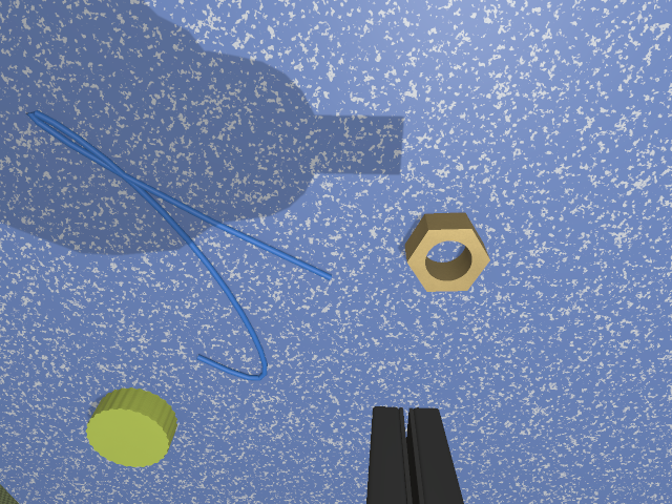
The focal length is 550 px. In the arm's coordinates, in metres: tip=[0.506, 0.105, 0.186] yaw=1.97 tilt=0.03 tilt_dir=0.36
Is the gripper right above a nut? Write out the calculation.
Nut: pixel (450, 270)
Where the gripper would land: (377, 135)
Offset right in the image ≈ 0.045 m
Offset up in the image ≈ -0.074 m
Image right, in the arm's axes = (cos(yaw), sin(yaw)) = (cos(1.97), sin(1.97)) = (-0.389, 0.921)
Image up, in the arm's axes = (-sin(yaw), cos(yaw)) = (-0.921, -0.389)
Move = offset right · image right + offset up · image up = 0.045 · (-0.389, 0.921) + (-0.074) · (-0.921, -0.389) = (0.051, 0.070) m
Target = tip + move = (0.506, 0.105) + (0.051, 0.070) = (0.557, 0.175) m
Distance to move = √(0.051² + 0.070²) = 0.087 m
Lined up (within 0.02 m)? 0.087 ≥ 0.02, so no
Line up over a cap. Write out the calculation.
Cap: pixel (132, 427)
Where the gripper would land: (377, 135)
Offset right in the image ≈ -0.157 m
Offset up in the image ≈ -0.197 m
Image right, in the arm's axes = (cos(yaw), sin(yaw)) = (cos(1.97), sin(1.97)) = (-0.389, 0.921)
Image up, in the arm's axes = (-sin(yaw), cos(yaw)) = (-0.921, -0.389)
Move = offset right · image right + offset up · image up = -0.157 · (-0.389, 0.921) + (-0.197) · (-0.921, -0.389) = (0.243, -0.068) m
Target = tip + move = (0.506, 0.105) + (0.243, -0.068) = (0.749, 0.037) m
Distance to move = √(0.243² + (-0.068)²) = 0.252 m
Lined up to begin with (within 0.02 m)? 0.252 ≥ 0.02, so no
